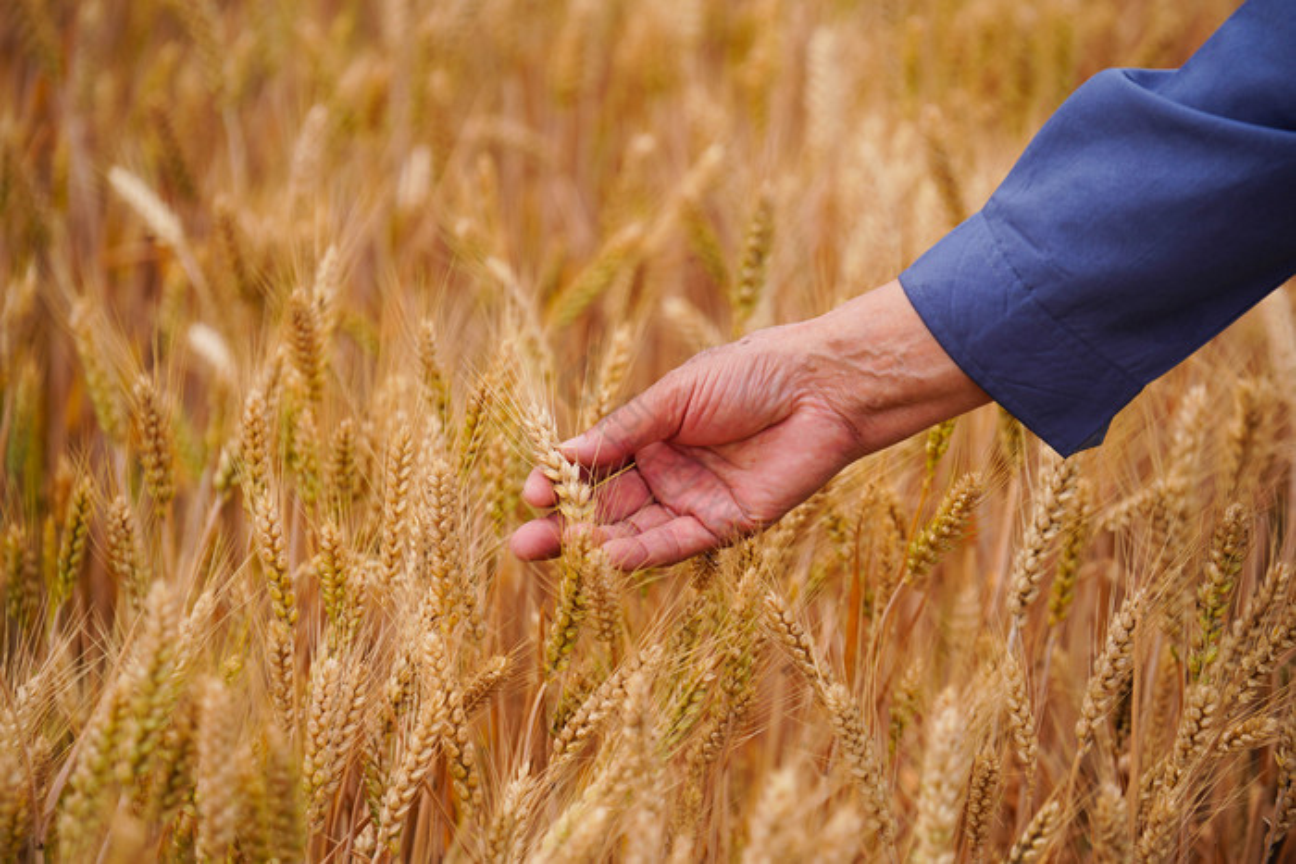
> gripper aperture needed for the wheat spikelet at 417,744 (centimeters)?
1.2 centimetres.
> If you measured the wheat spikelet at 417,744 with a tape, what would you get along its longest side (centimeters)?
8.1 centimetres.
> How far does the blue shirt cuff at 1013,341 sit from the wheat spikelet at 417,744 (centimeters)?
29.7 centimetres.
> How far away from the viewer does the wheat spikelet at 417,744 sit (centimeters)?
41.8 centimetres.
